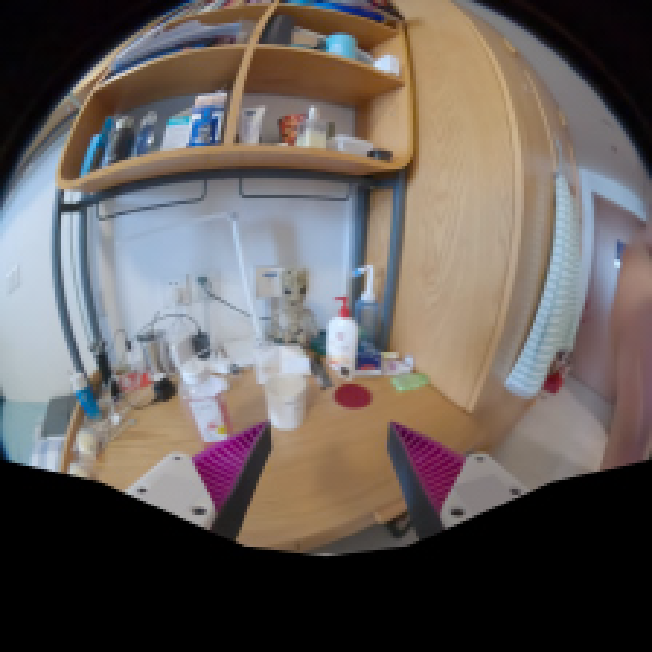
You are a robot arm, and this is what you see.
Which of the red round coaster near (x=353, y=397) and the white cup near (x=286, y=385) is at the front, depth-wise? Use a full sentence.
Of the red round coaster near (x=353, y=397) and the white cup near (x=286, y=385), the camera is closer to the white cup.

What's the depth of point (x=245, y=275) in this frame? Round it. Tell me briefly.
From the lens, point (x=245, y=275) is about 62 cm away.

Looking at this photo, what's the depth of the wooden table near (x=327, y=461)? Round it. Use a full sentence.
The scene depth at the wooden table near (x=327, y=461) is 40 cm.

Estimate how far from the lens point (x=231, y=368) is. Round it. Tell me briefly.
The z-distance from the camera to point (x=231, y=368) is 59 cm.

Depth to point (x=216, y=228), please. Round it. Tell me briefly.
The distance from the camera to point (x=216, y=228) is 60 cm.

Estimate the real-world distance between point (x=245, y=275) and the white cup near (x=286, y=385). Round it. Use a full sentence.
The segment joining point (x=245, y=275) and the white cup near (x=286, y=385) has a length of 31 cm.

which is nearer, point (x=490, y=475) or point (x=216, y=298)
Use a full sentence.
For point (x=490, y=475) versus point (x=216, y=298), closer to the camera is point (x=490, y=475).

Is point (x=470, y=240) further back in the scene than point (x=327, y=257)? True or false?
false

